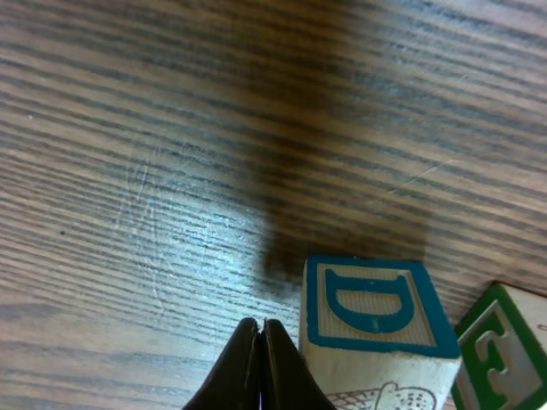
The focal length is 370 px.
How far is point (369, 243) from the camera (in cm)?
9.3
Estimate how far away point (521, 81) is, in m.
0.071
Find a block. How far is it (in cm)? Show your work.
Position in the image: (380, 351)
Edge pixels: (301, 333), (454, 333)
Size in pixels = 454 - 301 = 153 px
True size ≈ 3.2 cm
Distance = focal length * true size / size in pixels = 370 * 3.2 / 153 = 7.7 cm
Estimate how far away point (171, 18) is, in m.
0.072
